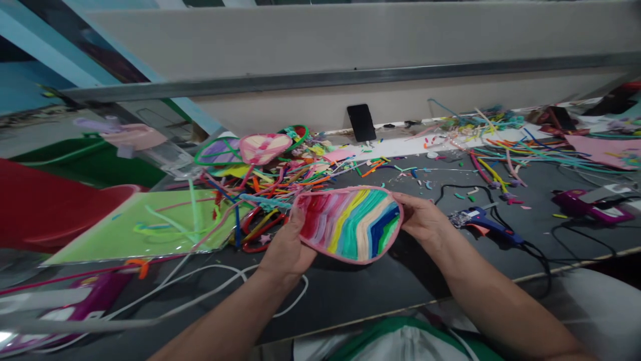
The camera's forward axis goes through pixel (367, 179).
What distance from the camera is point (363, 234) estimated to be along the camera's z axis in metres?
0.280

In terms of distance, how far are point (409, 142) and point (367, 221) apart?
46.6 centimetres

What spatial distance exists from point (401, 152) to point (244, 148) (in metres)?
0.498

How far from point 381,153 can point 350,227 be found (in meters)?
0.374

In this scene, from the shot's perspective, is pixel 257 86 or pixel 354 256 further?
pixel 257 86

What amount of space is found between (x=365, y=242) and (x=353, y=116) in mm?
531

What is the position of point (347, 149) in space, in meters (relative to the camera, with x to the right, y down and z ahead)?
(-0.072, -0.145, 0.578)

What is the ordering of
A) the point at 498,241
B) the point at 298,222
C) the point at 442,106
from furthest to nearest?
the point at 442,106 → the point at 498,241 → the point at 298,222

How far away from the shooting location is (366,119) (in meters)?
0.571

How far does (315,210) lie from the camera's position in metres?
0.262

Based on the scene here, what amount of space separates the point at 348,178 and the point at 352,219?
22.0 centimetres

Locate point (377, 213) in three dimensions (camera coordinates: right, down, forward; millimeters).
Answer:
(17, 78, 281)

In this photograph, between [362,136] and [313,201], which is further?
[362,136]

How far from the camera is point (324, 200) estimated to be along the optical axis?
0.263 meters

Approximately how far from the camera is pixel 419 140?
62.1cm

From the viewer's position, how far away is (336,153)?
558 mm

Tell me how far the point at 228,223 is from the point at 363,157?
0.423 m

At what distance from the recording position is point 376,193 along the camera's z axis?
27.7 cm

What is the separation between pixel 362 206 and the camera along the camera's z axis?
27.8 centimetres

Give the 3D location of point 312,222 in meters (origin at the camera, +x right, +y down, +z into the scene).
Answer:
(-0.090, 0.093, 0.260)

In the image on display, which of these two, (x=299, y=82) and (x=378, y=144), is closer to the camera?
(x=299, y=82)

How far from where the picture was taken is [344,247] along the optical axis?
0.881 feet

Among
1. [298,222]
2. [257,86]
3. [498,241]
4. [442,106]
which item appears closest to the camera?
[298,222]
